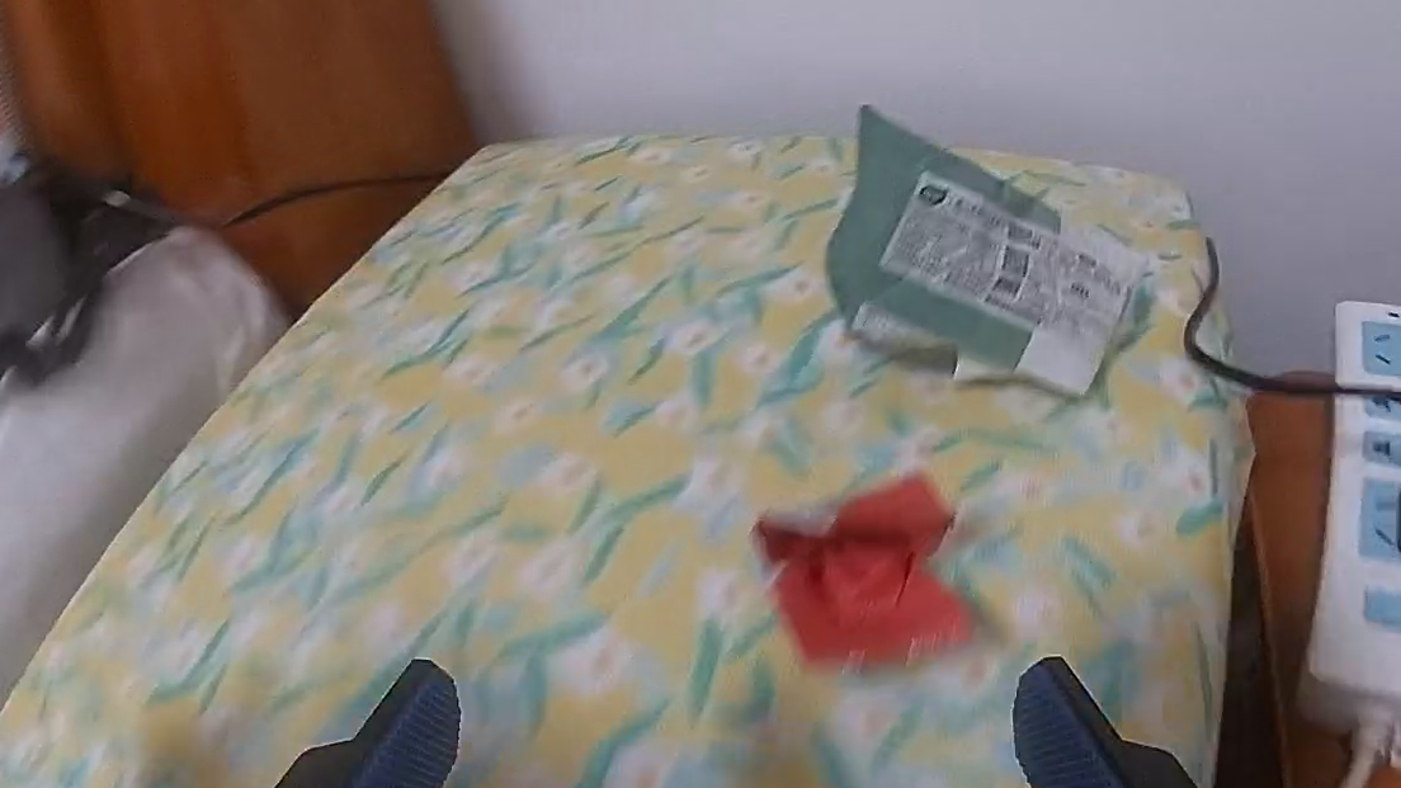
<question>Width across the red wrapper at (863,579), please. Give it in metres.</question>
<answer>0.040 m</answer>
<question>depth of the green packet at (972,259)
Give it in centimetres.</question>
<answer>20.5 cm</answer>
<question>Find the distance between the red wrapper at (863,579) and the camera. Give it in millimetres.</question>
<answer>187 mm</answer>
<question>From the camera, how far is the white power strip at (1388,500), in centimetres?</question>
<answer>19.6 cm</answer>
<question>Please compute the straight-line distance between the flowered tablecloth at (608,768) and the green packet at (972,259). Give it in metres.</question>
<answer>0.165 m</answer>
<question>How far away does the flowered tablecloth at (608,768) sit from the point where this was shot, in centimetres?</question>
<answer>18.0 cm</answer>
